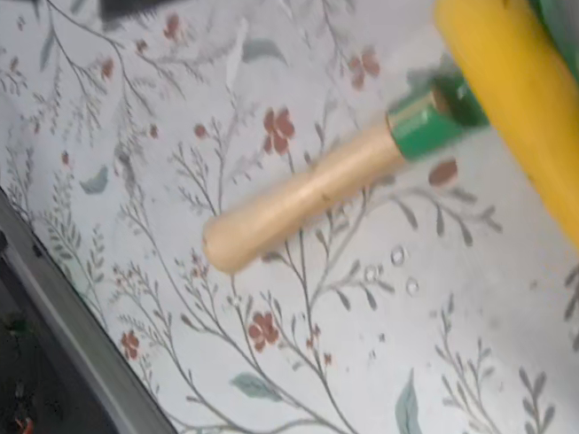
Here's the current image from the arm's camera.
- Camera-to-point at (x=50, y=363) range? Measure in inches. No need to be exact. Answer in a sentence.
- The distance from the camera to the point at (x=50, y=363) is 13 inches.
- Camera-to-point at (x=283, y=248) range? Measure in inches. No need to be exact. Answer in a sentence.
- The distance from the camera to the point at (x=283, y=248) is 10 inches.
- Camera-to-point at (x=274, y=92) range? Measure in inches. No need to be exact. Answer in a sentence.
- The distance from the camera to the point at (x=274, y=92) is 10 inches.
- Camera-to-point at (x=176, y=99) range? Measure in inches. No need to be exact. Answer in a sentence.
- The distance from the camera to the point at (x=176, y=99) is 12 inches.
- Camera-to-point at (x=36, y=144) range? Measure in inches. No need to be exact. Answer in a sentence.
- The distance from the camera to the point at (x=36, y=144) is 16 inches.
